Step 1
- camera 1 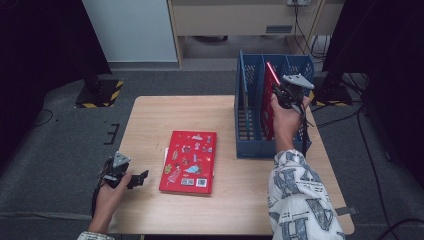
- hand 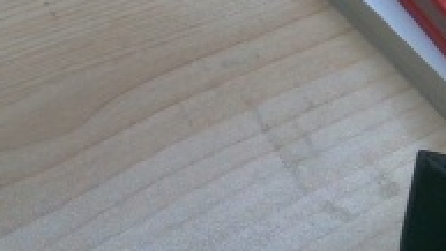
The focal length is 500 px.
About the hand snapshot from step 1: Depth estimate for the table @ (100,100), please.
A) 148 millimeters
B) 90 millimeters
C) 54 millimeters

A)

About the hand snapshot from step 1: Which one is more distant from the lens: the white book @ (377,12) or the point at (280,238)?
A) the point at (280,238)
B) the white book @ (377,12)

B)

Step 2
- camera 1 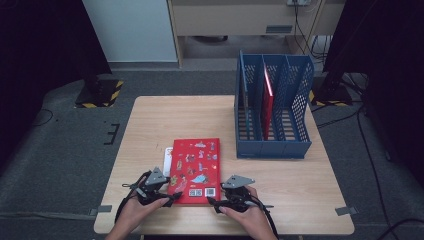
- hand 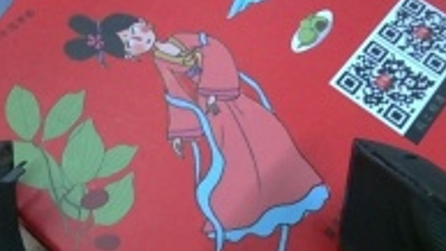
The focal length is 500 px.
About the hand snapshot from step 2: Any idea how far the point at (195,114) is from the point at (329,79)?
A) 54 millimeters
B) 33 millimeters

B)

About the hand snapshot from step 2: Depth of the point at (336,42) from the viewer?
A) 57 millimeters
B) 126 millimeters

B)

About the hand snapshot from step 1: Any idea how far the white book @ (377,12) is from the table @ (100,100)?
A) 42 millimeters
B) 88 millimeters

B)

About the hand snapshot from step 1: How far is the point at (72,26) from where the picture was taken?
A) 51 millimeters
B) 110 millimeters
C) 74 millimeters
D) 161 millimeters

D)

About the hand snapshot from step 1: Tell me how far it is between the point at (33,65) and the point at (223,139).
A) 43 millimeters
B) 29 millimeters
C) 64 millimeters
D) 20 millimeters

C)

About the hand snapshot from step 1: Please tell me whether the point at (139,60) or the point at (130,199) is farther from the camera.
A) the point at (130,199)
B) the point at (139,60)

B)

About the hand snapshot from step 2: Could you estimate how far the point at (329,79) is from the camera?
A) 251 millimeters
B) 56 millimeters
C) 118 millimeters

C)

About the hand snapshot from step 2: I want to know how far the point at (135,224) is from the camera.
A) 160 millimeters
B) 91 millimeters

B)

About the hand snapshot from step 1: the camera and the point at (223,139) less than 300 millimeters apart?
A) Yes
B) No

A)

